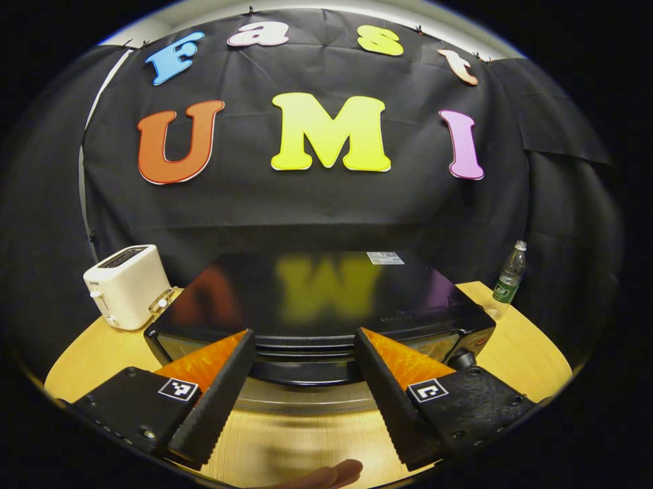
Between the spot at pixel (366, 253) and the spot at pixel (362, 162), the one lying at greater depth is the spot at pixel (362, 162).
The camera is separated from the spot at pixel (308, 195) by 552 millimetres.
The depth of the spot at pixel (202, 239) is 547 millimetres.
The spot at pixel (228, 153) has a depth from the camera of 497 millimetres.
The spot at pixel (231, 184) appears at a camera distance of 520 millimetres.
